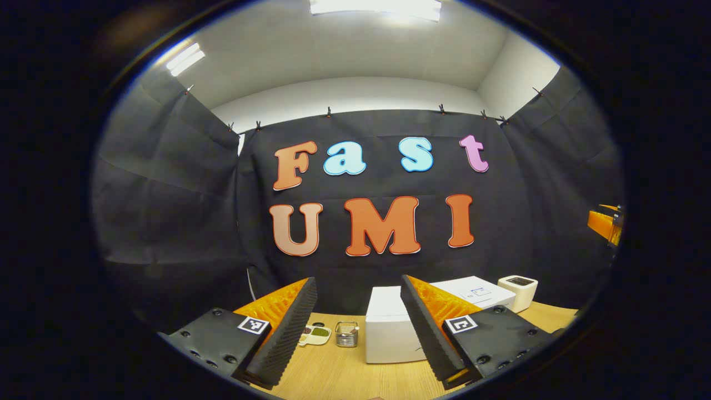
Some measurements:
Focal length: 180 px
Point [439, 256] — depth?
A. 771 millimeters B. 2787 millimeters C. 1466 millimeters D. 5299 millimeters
A
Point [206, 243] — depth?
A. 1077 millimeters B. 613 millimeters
B
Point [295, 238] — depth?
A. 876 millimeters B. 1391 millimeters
A
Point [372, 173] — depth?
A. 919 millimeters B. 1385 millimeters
A
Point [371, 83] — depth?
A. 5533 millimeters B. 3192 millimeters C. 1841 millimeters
C
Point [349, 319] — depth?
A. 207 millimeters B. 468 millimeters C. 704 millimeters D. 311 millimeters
C
